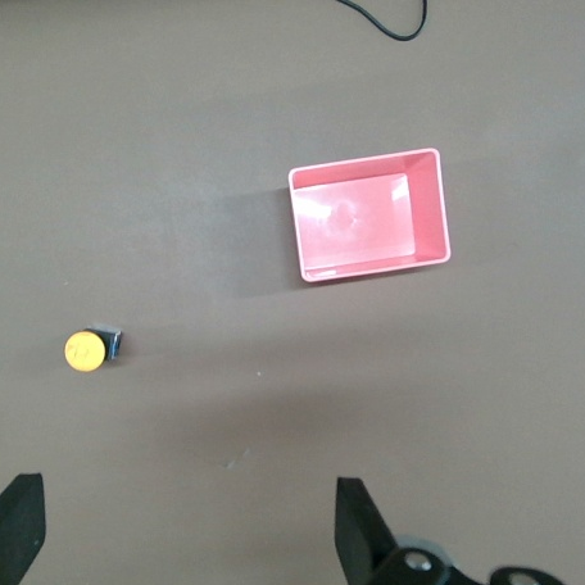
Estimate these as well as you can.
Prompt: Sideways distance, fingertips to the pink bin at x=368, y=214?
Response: Right 16.8 cm.

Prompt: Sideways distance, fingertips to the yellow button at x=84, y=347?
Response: Left 12.4 cm.

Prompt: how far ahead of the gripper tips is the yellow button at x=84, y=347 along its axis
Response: 31.4 cm.

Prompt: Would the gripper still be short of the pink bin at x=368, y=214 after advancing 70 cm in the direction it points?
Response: Nope.

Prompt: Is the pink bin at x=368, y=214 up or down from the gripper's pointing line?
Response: Up.

